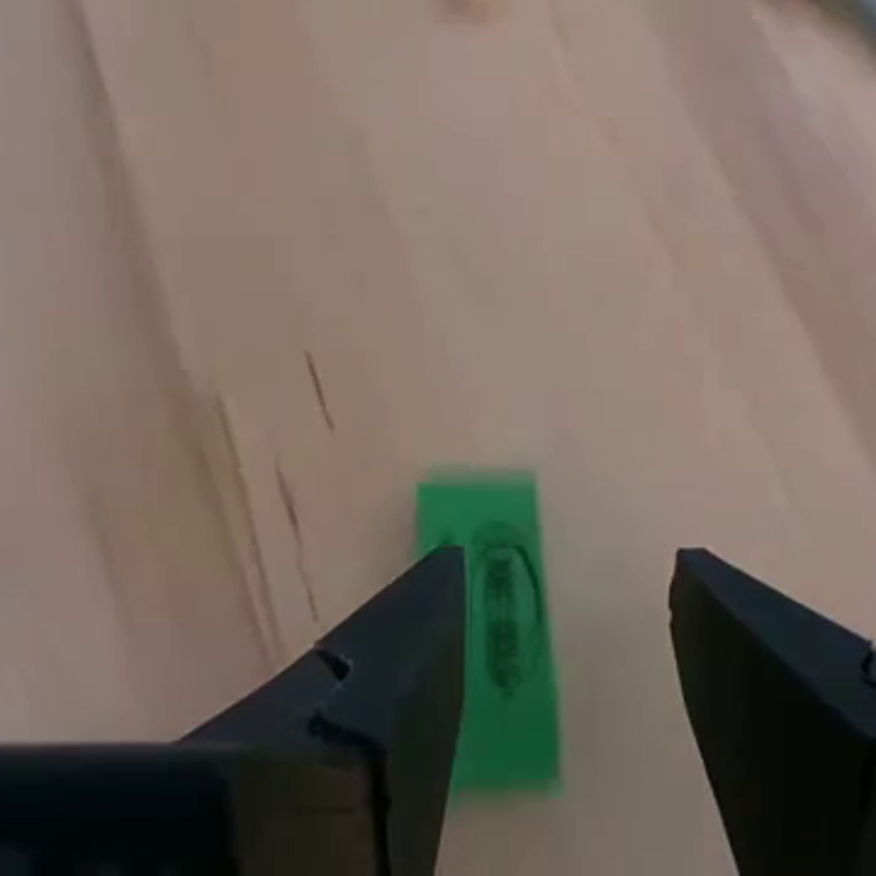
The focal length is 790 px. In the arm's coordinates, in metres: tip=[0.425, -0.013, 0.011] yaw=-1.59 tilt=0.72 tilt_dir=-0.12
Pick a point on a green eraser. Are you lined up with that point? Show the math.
Green eraser: at (497, 626)
Going straight down, the gripper lands at: (559, 595)
Error right in the image: about -0.010 m
Error up in the image: about -0.005 m
Image right, in the arm's axes = (cos(yaw), sin(yaw)) = (cos(-1.59), sin(-1.59)) = (-0.019, -1.000)
Image up, in the arm's axes = (-sin(yaw), cos(yaw)) = (1.000, -0.019)
Move = error right * image right + error up * image up = -0.010 * (-0.019, -1.000) + (-0.005) * (1.000, -0.019) = (-0.005, 0.010) m
Goal = tip + move = (0.425, -0.013) + (-0.005, 0.010) = (0.420, -0.003) m
Length of the move = sqrt((-0.005)^2 + 0.010^2) = 0.011 m
Lined up (within 0.02 m)? 0.011 < 0.02, so yes
